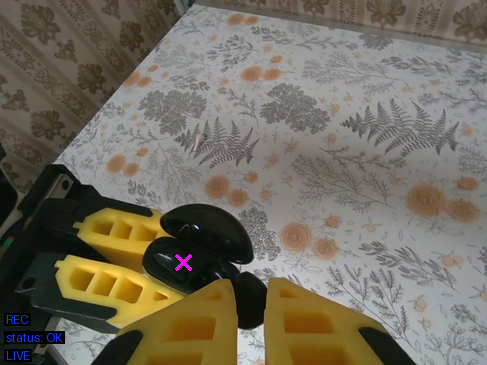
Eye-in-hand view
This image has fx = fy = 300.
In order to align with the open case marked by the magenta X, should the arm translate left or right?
left
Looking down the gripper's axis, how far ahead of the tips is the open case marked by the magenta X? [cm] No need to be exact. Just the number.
4
